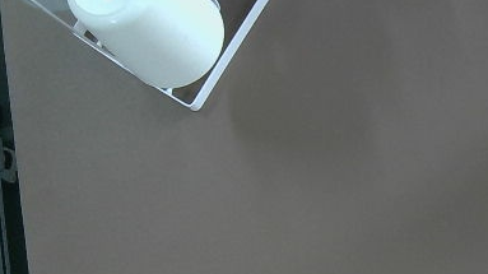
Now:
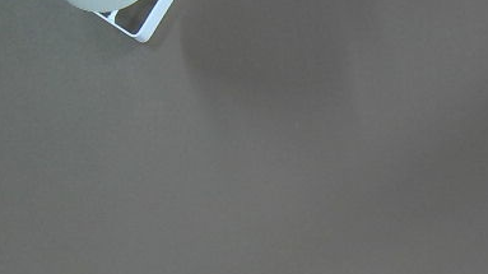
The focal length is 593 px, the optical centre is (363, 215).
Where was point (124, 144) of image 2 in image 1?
[180, 198]
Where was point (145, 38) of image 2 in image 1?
[198, 107]
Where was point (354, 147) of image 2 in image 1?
[381, 194]
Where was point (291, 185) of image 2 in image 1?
[326, 229]
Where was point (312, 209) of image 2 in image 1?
[346, 250]
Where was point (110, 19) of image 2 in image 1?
[168, 92]
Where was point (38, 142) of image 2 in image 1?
[105, 198]
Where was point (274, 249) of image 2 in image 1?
out of view
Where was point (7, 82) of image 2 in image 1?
[77, 148]
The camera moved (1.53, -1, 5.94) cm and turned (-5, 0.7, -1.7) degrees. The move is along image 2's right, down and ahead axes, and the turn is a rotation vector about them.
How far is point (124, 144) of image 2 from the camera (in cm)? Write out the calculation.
Match in image 1: (180, 198)
Lens distortion: small
With the camera's turn undone = (180, 198) rotated by (5, -0.7, 1.7) degrees = (172, 140)
Shift in x = 172 - 124 = 48 px
Pixels from centre = 172 - 363 = -191 px
Depth = (focal length * move right - pixels from centre * move ahead) / shift = (593 * 1.53 - (-191) * 5.94) / 48 = (907.29 - (-1134.54)) / 48 = 2041.83 / 48 = 42.5 cm
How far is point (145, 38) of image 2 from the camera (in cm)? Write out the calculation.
Match in image 1: (198, 107)
Lens distortion: small
With the camera's turn undone = (198, 107) rotated by (5, -0.7, 1.7) degrees = (191, 47)
Shift in x = 191 - 145 = 46 px
Pixels from centre = 191 - 363 = -172 px
Depth = (focal length * move right - pixels from centre * move ahead) / shift = (593 * 1.53 - (-172) * 5.94) / 46 = (907.29 - (-1021.68)) / 46 = 1928.97 / 46 = 41.9 cm
